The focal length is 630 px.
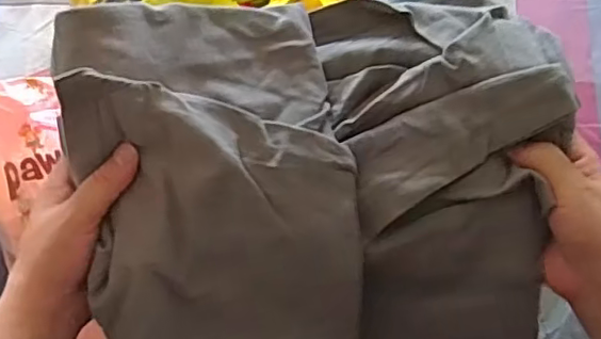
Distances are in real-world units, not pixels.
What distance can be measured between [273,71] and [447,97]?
0.112 m

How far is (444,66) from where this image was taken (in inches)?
15.58

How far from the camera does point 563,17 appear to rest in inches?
43.32

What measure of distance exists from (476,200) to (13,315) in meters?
0.288

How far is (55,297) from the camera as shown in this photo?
14.46 inches

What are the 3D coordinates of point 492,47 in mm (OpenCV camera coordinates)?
(119, -75, 399)

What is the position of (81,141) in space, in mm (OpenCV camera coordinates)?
(-134, -17, 382)

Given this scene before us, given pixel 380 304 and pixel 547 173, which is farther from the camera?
pixel 380 304

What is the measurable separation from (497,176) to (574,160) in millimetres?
52

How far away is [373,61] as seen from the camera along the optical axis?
42.1 cm

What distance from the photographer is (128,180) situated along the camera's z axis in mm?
387

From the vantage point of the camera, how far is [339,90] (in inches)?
16.72

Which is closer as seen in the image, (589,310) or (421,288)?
(589,310)

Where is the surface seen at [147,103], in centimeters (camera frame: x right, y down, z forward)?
(-9.0, -3.8, 37.1)

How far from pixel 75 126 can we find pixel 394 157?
0.646 feet

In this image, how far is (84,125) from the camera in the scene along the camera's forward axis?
379mm

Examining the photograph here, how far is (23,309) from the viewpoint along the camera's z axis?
358 millimetres

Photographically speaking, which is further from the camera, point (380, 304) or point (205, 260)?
point (380, 304)

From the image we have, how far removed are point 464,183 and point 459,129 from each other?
36 mm

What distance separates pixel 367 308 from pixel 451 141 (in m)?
0.127

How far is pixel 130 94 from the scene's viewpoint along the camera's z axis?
0.371 metres
